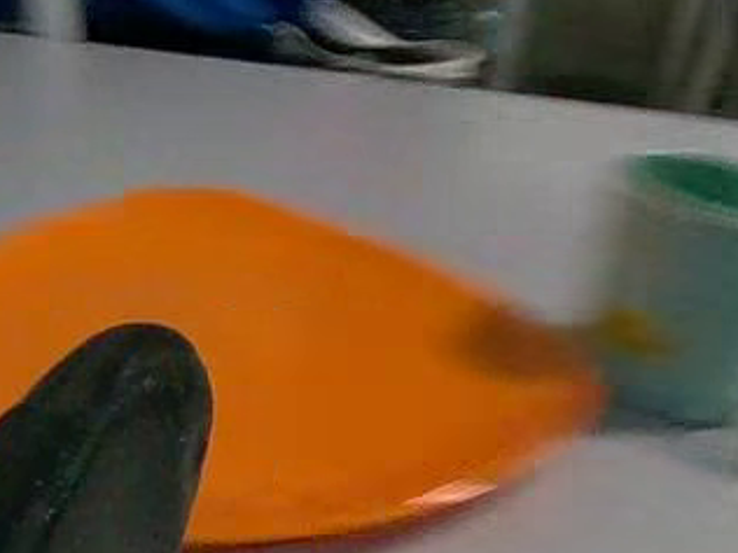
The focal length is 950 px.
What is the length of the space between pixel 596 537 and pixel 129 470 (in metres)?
0.213

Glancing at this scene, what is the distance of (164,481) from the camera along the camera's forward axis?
0.088 meters

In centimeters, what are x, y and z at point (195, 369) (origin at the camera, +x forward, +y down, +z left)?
(10.0, 1.0, 1.8)

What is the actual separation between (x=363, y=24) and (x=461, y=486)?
702mm

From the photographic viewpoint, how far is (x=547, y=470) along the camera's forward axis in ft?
0.965

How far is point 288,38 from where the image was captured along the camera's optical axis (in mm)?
878

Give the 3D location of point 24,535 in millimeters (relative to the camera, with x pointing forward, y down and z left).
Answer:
(64, 17, 23)

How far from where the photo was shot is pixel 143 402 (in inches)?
3.32

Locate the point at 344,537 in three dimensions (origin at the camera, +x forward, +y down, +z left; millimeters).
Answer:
(253, 71, 7)

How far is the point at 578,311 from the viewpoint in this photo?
408 millimetres

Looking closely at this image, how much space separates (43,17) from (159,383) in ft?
2.611

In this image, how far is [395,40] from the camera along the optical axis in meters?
0.897

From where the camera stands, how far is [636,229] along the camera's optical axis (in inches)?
12.79

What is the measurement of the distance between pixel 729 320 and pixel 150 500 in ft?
0.877

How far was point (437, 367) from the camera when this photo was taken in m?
0.333

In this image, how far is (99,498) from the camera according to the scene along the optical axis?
7.2cm

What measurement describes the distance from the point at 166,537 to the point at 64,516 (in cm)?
2.4
